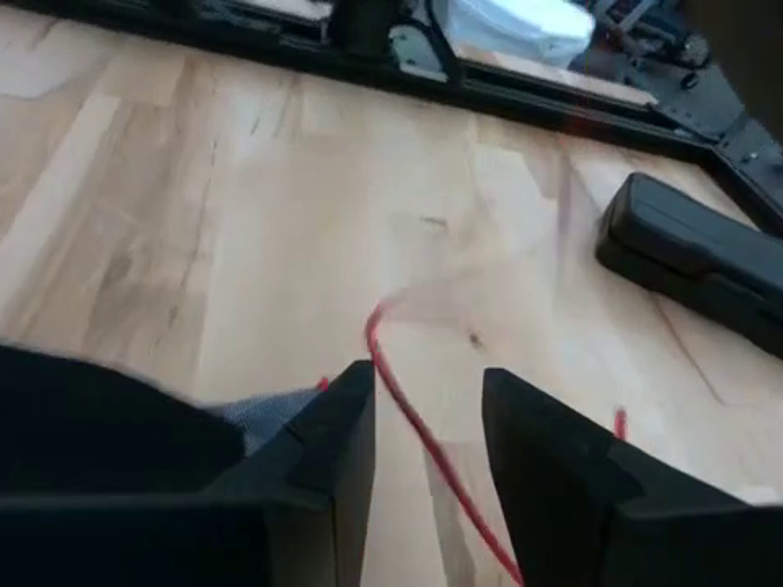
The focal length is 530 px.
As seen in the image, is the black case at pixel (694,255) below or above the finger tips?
Above.

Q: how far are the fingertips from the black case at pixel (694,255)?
277 mm.

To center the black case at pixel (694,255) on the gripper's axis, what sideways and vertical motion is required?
177 mm to the right, 33 mm down.

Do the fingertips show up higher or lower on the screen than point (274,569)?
Higher.

